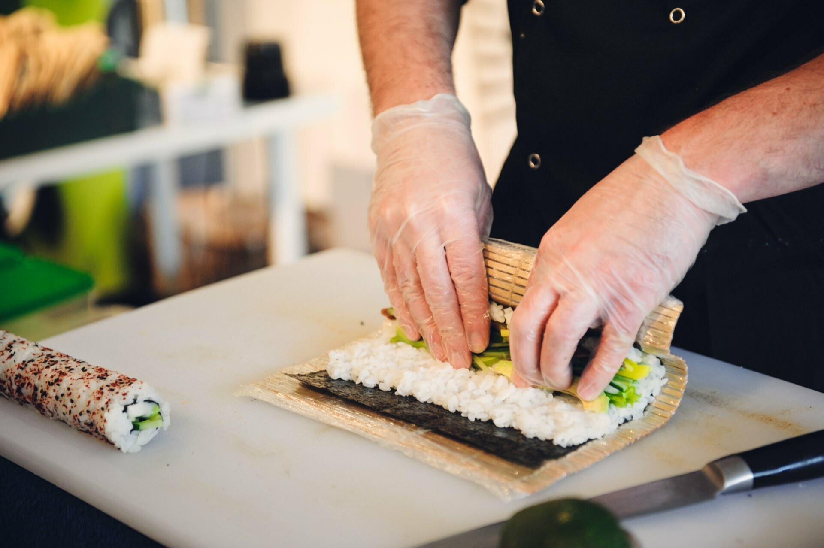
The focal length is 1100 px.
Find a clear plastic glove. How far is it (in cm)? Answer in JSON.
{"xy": [433, 225], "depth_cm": 73.3}
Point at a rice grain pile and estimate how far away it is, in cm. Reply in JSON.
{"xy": [487, 391], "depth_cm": 69.5}
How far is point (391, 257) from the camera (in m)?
0.770
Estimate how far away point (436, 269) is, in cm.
72.9
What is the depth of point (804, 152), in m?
0.637
